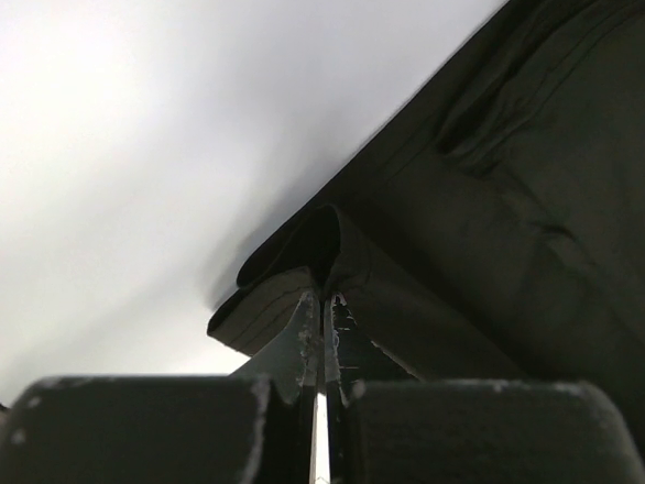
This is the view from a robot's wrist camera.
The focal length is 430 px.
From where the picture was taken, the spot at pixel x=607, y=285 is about 220 millimeters away.
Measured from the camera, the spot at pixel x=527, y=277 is 222 millimeters away.
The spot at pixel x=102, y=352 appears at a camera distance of 240 millimeters.
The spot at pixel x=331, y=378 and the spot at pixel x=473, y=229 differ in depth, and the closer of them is the spot at pixel x=331, y=378.
